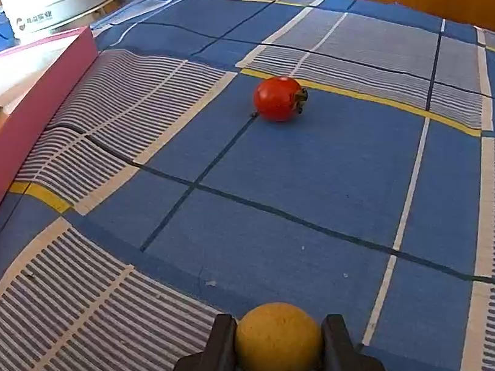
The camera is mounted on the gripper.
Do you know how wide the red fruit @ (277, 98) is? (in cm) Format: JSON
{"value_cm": 2.9}
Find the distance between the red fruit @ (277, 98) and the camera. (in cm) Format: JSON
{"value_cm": 19.5}
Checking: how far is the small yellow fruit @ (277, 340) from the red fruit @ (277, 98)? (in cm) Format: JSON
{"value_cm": 13.6}
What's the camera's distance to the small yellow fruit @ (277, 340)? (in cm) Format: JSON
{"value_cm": 10.6}
